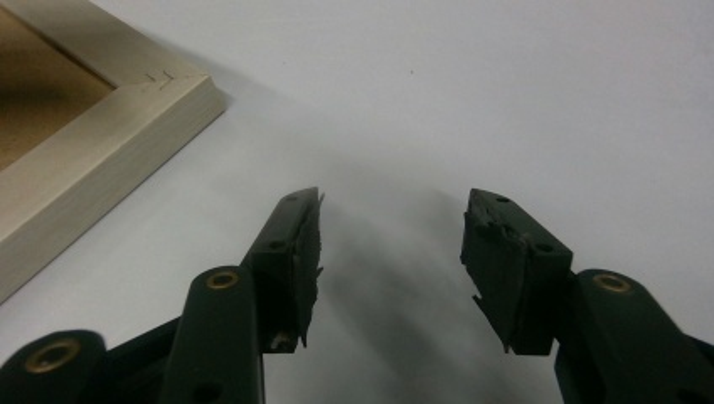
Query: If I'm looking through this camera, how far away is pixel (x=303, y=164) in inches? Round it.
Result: 5 in
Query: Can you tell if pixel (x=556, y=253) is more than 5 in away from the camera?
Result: no
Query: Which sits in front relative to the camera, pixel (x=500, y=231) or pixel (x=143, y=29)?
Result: pixel (x=500, y=231)
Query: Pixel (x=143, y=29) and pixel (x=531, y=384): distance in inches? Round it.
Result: 8 in
